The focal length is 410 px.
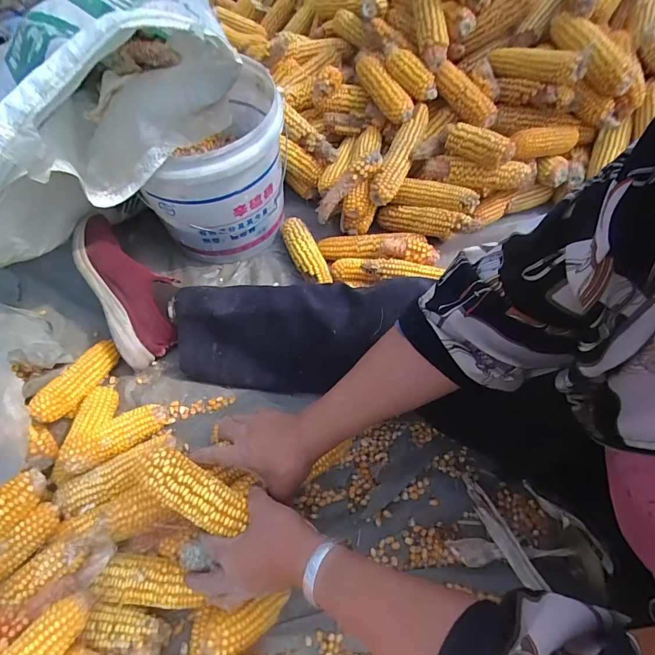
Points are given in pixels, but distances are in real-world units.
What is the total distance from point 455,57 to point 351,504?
2.621ft

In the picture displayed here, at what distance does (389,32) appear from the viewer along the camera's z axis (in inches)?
29.77

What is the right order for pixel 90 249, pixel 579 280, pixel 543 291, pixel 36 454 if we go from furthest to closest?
pixel 90 249 → pixel 36 454 → pixel 543 291 → pixel 579 280

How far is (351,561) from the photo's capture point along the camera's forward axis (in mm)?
346

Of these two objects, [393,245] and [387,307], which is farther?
[393,245]

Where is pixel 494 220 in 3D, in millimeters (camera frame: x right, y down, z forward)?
(316, -203, 771)

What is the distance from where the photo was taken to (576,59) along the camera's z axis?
64.6 cm

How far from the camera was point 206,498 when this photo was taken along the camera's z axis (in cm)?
42.7

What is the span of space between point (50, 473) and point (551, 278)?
2.096 ft

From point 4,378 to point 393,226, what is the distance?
2.091ft

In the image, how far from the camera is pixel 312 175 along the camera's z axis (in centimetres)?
77.2

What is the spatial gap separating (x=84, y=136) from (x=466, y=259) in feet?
1.674

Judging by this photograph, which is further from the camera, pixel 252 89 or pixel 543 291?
pixel 252 89

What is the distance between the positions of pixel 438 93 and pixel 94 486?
828 millimetres

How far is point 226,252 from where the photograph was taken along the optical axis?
73.4 cm

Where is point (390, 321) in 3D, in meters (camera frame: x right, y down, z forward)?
(0.077, -0.007, 0.495)

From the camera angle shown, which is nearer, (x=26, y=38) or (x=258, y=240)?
(x=26, y=38)

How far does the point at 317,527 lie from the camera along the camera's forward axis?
1.744 ft

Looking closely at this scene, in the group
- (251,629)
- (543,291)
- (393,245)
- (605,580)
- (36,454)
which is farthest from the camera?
(393,245)

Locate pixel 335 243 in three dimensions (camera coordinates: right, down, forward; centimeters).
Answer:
(1.4, -15.4, 74.5)

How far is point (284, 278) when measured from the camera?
0.744 m

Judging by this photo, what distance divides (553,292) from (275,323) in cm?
37.7

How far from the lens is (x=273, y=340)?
58.5 centimetres
